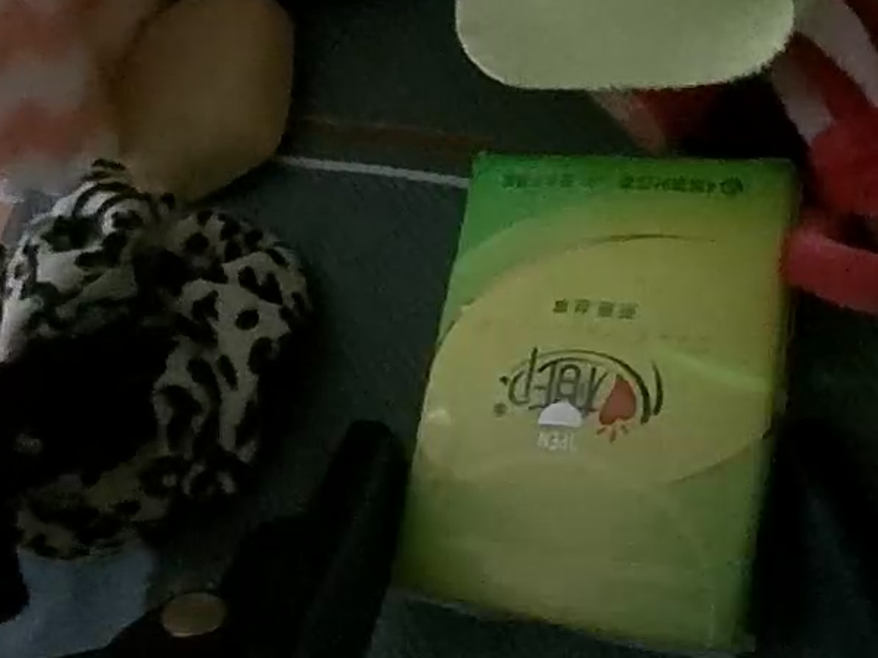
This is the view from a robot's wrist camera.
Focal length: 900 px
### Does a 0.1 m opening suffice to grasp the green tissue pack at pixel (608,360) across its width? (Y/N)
Y

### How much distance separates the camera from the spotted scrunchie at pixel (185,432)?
approximately 116 mm

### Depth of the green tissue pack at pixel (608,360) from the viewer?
approximately 106 mm

